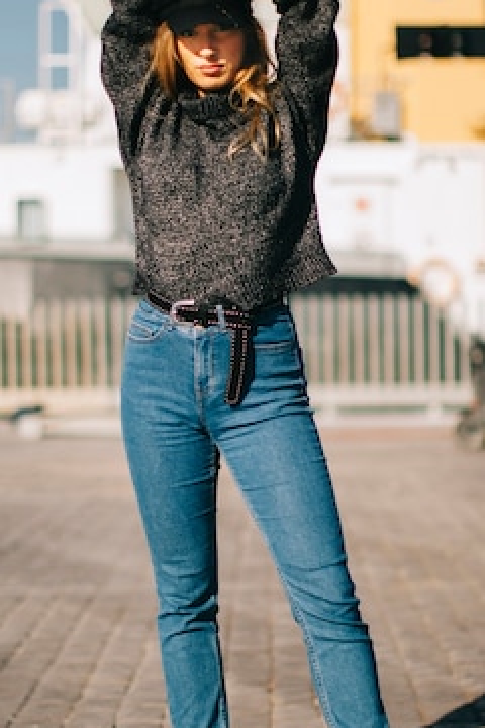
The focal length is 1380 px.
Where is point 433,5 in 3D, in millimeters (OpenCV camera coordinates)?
(2984, -5607, 21510)

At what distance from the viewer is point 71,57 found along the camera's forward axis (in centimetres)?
2211

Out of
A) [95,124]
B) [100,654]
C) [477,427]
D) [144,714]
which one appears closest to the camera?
[144,714]

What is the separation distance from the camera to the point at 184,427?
285 cm

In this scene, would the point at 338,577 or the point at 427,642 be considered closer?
the point at 338,577

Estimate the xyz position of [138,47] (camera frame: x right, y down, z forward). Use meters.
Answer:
(-0.22, -0.65, 2.84)

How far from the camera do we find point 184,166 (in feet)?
9.06

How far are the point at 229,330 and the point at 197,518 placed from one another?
416mm

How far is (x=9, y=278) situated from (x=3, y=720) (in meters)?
16.3

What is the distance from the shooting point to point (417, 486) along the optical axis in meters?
10.6

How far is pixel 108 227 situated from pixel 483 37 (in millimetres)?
6727

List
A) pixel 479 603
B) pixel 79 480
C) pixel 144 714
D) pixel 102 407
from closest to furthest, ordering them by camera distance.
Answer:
pixel 144 714
pixel 479 603
pixel 79 480
pixel 102 407

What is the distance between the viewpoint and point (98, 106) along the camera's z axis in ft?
70.0

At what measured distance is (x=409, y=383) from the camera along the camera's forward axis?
1767 centimetres

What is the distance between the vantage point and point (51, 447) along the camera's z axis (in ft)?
46.7

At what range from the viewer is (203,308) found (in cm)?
277

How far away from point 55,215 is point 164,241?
1774cm

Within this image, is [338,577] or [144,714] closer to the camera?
[338,577]

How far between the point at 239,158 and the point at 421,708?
2.14 metres

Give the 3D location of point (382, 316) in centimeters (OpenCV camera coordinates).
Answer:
(188, -64, 1843)

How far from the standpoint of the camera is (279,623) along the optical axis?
555 cm

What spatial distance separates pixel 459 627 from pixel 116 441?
1005 centimetres

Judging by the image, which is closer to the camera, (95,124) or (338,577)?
(338,577)
